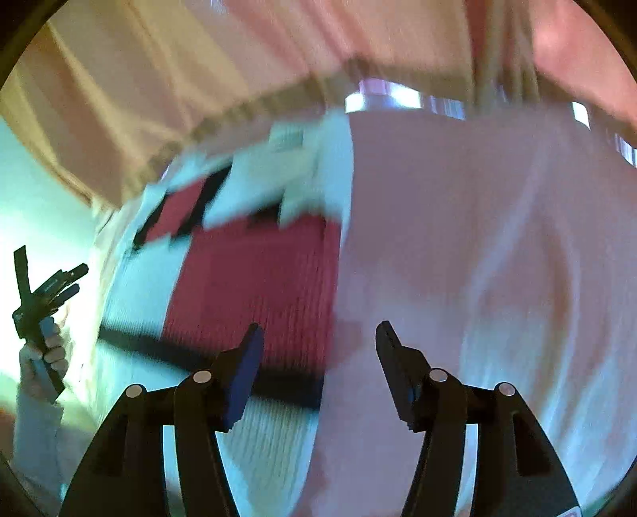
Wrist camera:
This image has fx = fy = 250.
> Which is farther out, the spot at (382,426) or the spot at (433,105)? Reply in plain English.
The spot at (433,105) is the more distant one.
> Which is farther out, the pink cloth seen at (478,259) or the spot at (154,395)? Reply in plain English.
The pink cloth seen at (478,259) is the more distant one.
> Which is farther out, the spot at (479,102) or the spot at (429,416)? Reply in plain English.
The spot at (479,102) is the more distant one.
> Which is farther out, the spot at (383,84) or the spot at (435,273)? Reply in plain English.
The spot at (383,84) is the more distant one.
> how far is the spot at (479,102) from the pink cloth seen at (478,259) in real life
No need to be exact. Reply in plain English.
I get 30 cm.
